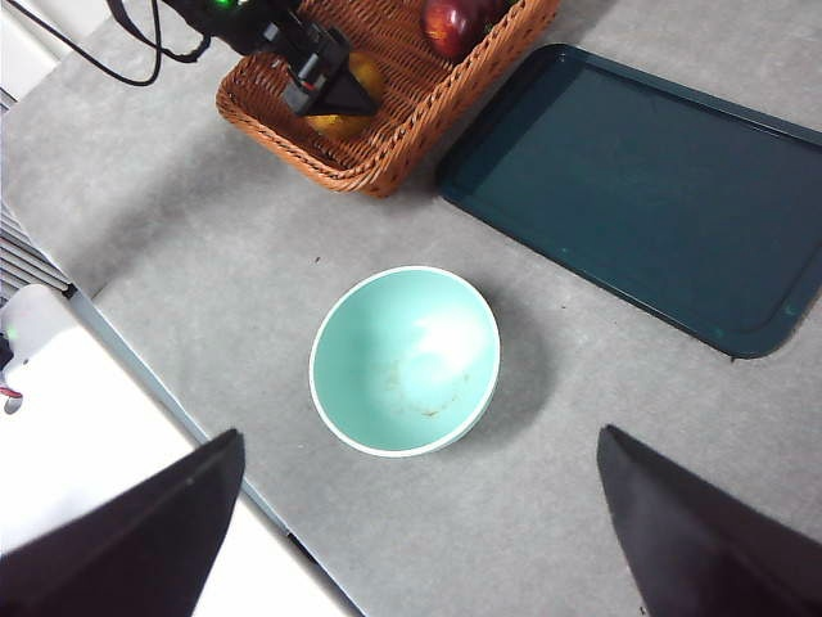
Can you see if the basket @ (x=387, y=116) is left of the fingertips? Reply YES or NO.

YES

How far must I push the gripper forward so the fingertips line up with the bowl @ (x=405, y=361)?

roughly 26.0 cm

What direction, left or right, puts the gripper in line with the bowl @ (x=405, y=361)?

left

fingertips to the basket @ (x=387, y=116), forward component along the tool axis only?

roughly 41.0 cm

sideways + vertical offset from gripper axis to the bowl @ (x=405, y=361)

left: 1.2 cm and down: 11.1 cm

